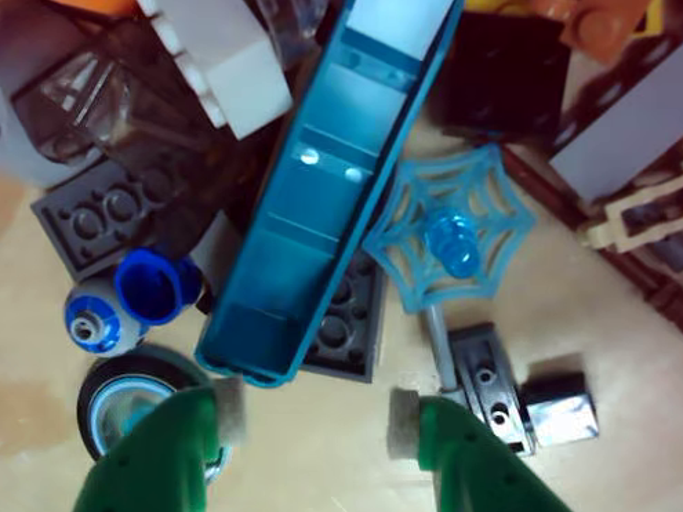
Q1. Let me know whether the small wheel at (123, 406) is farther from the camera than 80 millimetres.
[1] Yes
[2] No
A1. [1]

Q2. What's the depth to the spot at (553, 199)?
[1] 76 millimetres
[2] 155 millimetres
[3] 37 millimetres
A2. [2]

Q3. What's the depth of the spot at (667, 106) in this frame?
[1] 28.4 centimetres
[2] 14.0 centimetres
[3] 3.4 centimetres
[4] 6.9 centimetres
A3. [2]

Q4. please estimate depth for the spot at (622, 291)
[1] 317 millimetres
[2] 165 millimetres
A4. [2]

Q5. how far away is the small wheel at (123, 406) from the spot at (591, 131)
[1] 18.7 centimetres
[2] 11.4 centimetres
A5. [1]

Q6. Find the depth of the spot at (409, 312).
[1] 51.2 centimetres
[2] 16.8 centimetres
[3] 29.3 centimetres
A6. [2]

